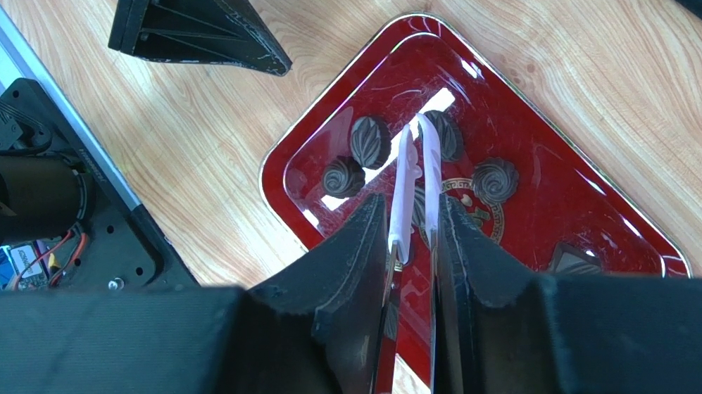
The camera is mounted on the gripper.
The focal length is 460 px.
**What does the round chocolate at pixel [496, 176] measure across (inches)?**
~1 in

